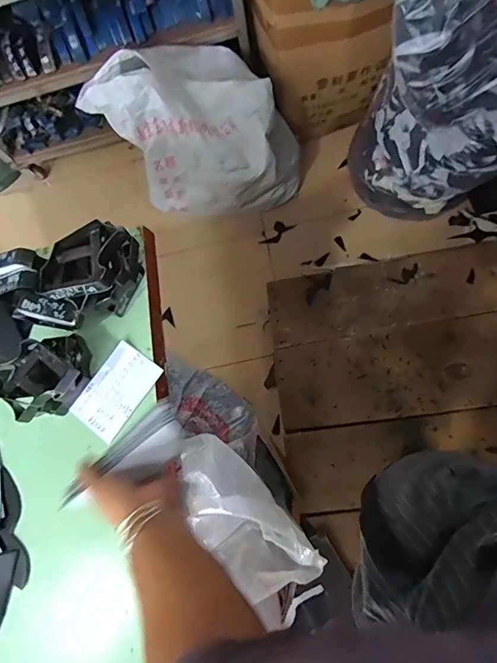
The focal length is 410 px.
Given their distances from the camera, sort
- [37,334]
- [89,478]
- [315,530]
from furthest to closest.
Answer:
[315,530] > [37,334] > [89,478]

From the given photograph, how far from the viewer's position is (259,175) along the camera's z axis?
1.390 meters

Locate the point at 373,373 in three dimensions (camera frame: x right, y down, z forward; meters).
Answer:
(0.388, 0.129, 1.270)

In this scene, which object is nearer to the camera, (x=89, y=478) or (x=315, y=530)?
(x=89, y=478)

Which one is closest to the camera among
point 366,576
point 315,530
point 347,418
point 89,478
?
point 366,576

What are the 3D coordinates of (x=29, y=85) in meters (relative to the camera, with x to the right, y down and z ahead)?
(-0.756, -0.850, 1.418)

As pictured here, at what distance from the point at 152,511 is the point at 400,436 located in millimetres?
985

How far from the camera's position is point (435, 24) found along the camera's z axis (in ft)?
2.440

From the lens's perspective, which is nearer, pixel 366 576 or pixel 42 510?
pixel 366 576

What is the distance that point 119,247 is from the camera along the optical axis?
718 mm

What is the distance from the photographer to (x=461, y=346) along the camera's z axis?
1251 millimetres

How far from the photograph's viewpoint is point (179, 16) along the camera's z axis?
1.319 m

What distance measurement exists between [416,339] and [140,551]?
1.093 metres

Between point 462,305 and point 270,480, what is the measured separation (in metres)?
0.859

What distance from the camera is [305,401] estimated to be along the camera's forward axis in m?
1.316

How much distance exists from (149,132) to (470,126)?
0.904 metres

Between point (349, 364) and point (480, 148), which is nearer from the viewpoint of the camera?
point (480, 148)

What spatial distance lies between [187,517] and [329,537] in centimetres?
60.5

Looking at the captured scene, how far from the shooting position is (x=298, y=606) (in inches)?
44.82

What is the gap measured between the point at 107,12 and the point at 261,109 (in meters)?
0.608

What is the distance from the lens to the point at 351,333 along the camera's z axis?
4.306 ft

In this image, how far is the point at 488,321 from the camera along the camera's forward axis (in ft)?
4.176

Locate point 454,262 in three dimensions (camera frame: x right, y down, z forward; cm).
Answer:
(66.6, -22.4, 132.9)
